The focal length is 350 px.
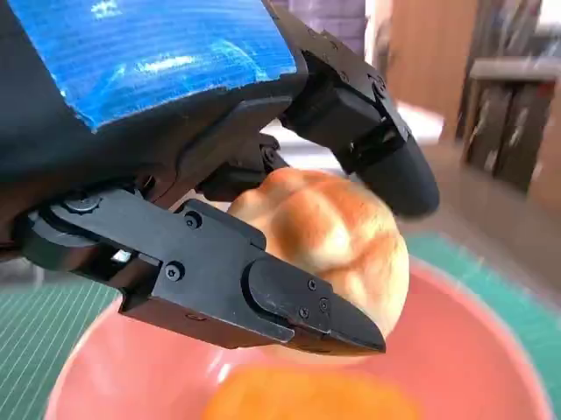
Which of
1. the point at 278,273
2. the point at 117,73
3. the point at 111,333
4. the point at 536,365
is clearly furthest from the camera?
the point at 536,365

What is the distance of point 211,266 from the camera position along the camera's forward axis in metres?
0.073

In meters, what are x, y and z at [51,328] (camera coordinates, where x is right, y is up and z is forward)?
(-0.208, -0.106, 0.310)

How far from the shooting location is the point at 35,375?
26.1 cm

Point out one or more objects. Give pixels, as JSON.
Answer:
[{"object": "bun", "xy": [337, 237]}, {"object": "orange bread", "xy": [307, 408]}]

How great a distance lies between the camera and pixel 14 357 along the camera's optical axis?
0.918ft

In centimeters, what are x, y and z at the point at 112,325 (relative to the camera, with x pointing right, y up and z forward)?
(-8.1, -5.5, 16.6)

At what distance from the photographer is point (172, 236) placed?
0.069m

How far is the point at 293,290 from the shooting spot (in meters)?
0.083

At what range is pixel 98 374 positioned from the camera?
15.1 centimetres

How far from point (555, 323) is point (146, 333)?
32.5 cm

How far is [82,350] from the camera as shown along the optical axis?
0.484 ft

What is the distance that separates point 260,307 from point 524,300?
34.2 cm

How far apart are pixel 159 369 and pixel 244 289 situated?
143mm

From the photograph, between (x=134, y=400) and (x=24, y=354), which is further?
(x=24, y=354)

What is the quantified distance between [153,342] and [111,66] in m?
0.169

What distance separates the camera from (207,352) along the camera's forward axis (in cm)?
21.7

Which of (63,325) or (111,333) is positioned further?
(63,325)
